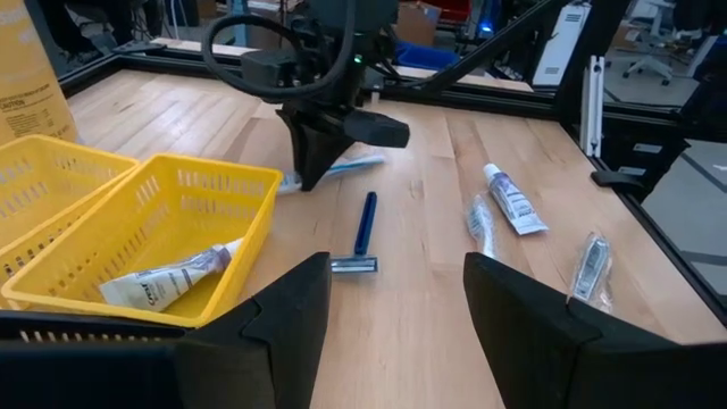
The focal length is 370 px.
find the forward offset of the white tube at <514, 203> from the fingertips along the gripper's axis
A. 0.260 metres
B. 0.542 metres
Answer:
A.
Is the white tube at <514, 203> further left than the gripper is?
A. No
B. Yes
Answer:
A.
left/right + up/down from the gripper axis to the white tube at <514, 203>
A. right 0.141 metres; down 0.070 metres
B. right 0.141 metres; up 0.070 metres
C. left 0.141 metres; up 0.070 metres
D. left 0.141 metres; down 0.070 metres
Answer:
A.
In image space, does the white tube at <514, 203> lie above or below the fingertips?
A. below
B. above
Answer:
B.
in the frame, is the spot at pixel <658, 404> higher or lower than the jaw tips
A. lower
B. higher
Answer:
A.
